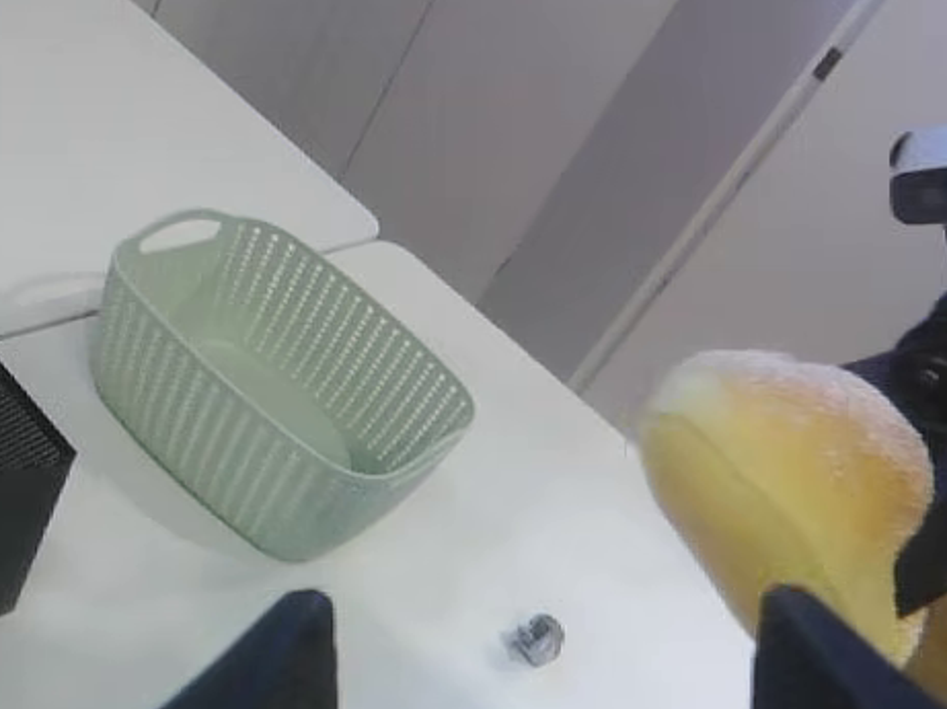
how far forward must the claw go to be level with the bread
In centimeters, please. -> 10.0 cm.
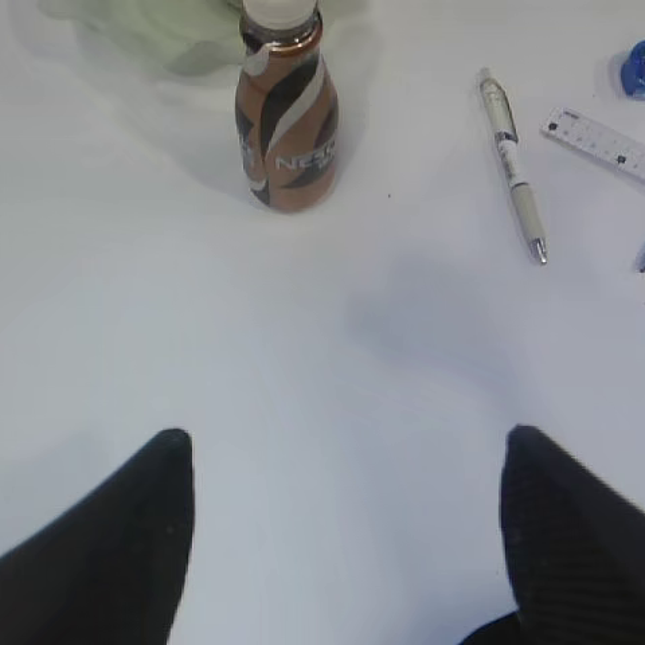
how far forward must the claw go to be level with the white pen at 497,104
In centimeters, please. -> 36.6 cm.
